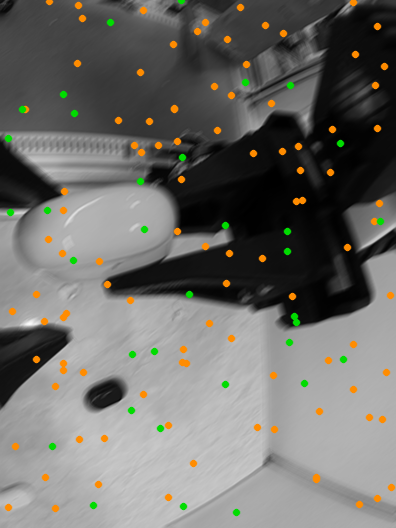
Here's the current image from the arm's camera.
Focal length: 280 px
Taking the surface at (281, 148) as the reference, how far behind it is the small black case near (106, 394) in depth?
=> 0.278 metres
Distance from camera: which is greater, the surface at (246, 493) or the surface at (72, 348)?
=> the surface at (246, 493)
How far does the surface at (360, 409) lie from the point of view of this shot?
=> 0.489 metres
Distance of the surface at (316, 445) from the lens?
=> 0.586 metres
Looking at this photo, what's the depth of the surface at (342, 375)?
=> 0.525 metres
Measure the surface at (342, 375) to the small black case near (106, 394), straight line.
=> 0.476 metres
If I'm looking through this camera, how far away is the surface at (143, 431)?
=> 0.448 metres
